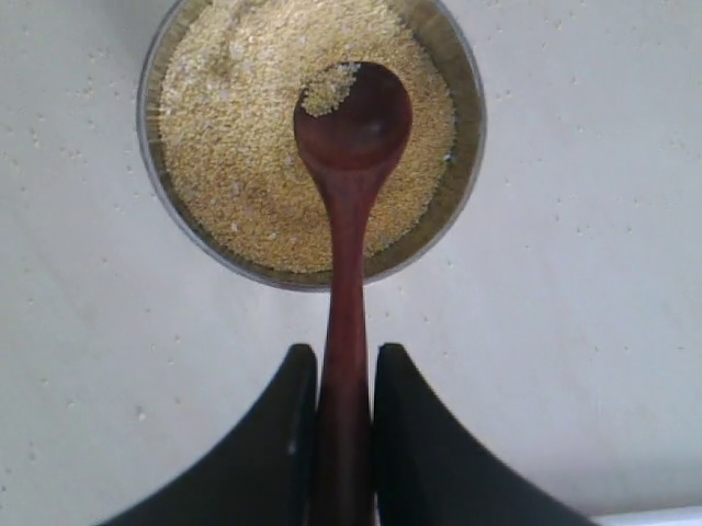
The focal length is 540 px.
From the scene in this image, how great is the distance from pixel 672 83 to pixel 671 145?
0.036m

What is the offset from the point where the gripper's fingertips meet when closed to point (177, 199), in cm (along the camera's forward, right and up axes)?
(9.3, -6.7, 4.8)

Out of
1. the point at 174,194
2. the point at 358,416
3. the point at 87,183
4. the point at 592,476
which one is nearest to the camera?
the point at 358,416

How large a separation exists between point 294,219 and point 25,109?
136 millimetres

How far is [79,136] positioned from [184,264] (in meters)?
0.077

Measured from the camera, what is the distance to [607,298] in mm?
311

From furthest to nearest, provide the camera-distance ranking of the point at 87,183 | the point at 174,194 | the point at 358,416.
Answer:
the point at 87,183 > the point at 174,194 > the point at 358,416

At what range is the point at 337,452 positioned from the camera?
0.094 meters

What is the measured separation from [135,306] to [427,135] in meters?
0.160

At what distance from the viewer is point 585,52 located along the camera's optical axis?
31.1 centimetres

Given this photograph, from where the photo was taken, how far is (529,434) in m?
0.299

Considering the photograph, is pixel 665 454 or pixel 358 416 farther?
pixel 665 454

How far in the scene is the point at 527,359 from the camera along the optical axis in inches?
11.83

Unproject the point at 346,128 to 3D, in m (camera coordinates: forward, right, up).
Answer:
(0.154, -0.001, 0.032)

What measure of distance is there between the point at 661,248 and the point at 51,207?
32.9 cm

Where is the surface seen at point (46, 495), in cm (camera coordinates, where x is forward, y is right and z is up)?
(25.2, -14.0, -11.9)

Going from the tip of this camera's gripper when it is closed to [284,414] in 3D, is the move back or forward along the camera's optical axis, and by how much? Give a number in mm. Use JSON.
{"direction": "back", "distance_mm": 34}

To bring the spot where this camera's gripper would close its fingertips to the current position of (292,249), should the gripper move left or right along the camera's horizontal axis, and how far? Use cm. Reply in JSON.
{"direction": "left", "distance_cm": 2.4}

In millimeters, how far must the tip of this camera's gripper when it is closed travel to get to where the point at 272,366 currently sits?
161

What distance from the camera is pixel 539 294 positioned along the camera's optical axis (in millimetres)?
303

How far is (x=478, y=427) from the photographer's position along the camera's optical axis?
294 mm

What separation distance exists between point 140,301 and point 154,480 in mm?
86

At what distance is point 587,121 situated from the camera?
31.0 cm

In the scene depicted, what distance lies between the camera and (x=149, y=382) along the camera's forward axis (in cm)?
26.2

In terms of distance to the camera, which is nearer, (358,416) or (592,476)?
(358,416)

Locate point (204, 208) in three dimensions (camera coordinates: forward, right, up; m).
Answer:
(0.222, -0.059, 0.013)

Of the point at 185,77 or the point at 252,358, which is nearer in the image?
the point at 185,77
